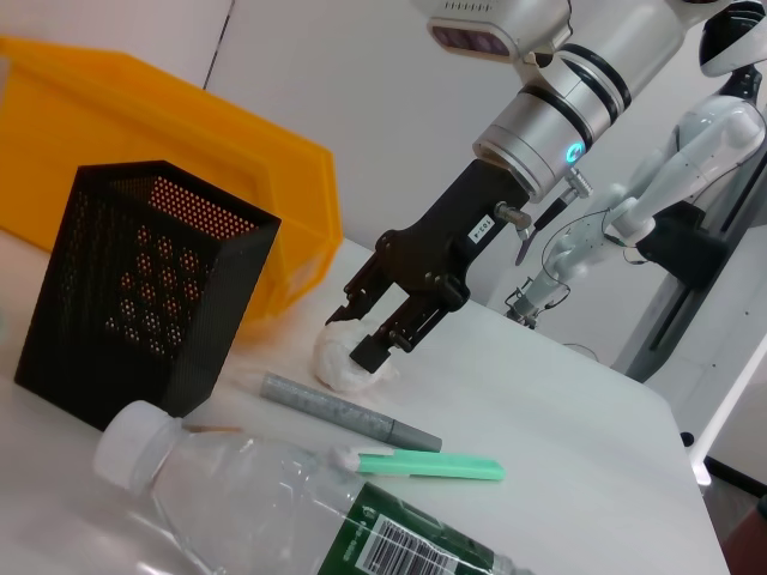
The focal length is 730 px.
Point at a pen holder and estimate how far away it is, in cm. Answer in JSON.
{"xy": [158, 258], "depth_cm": 31.1}
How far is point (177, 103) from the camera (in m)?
0.556
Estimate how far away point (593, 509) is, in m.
0.467
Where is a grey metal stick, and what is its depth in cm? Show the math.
Location: (278, 389)
Edges: (262, 383), (439, 450)
Span in pixels = √((439 - 262)² + (450 - 383)²) = 189 px
Real span ≈ 11.2 cm
Distance from the camera = focal length · real span / span in pixels = 730 · 11.2 / 189 = 43.3 cm
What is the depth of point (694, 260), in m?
1.914
